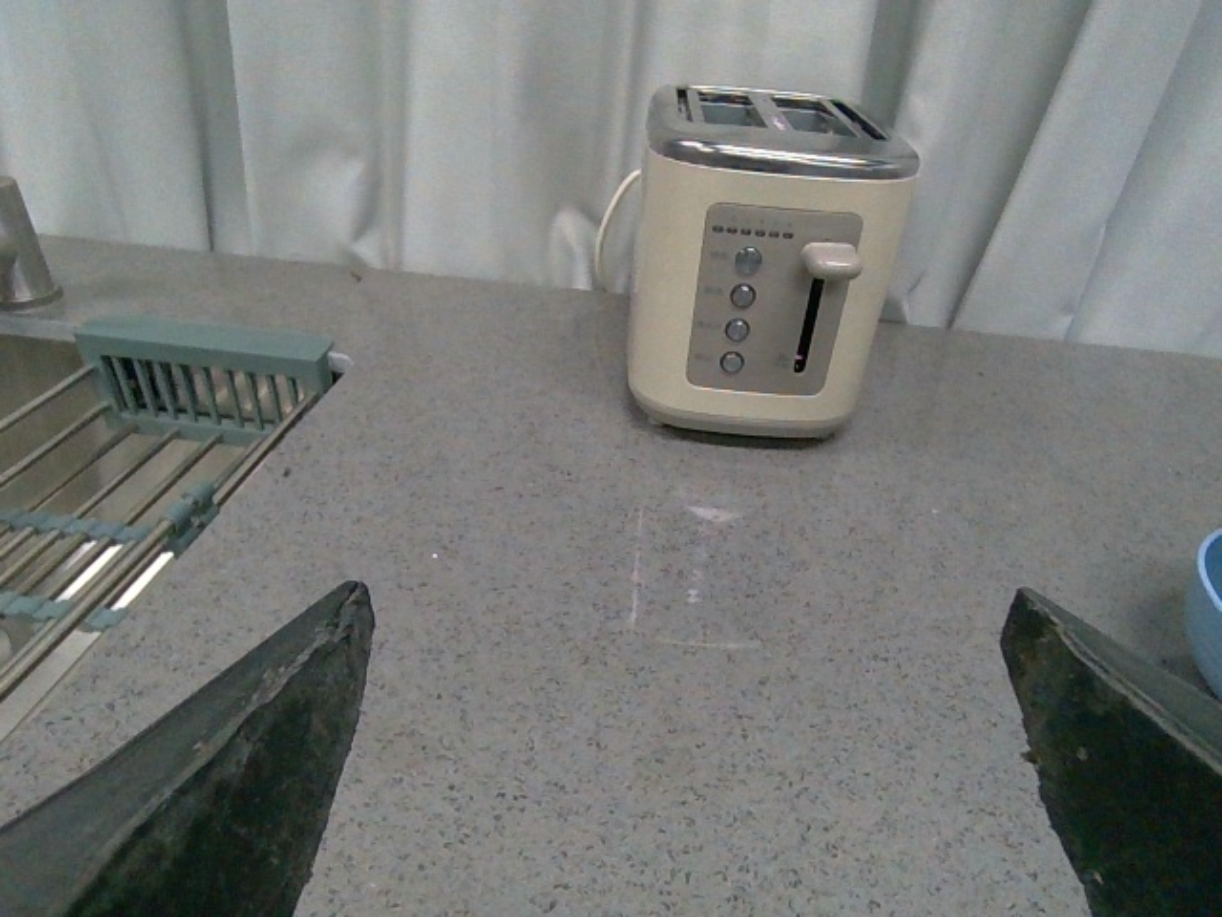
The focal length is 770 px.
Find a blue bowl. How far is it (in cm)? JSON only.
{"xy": [1203, 606], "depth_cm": 32.7}
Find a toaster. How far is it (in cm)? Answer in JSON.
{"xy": [778, 191], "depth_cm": 40.1}
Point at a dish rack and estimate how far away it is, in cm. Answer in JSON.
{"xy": [184, 402], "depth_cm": 62.2}
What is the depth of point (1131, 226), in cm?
62.7
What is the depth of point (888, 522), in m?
0.442
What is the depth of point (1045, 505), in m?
0.465
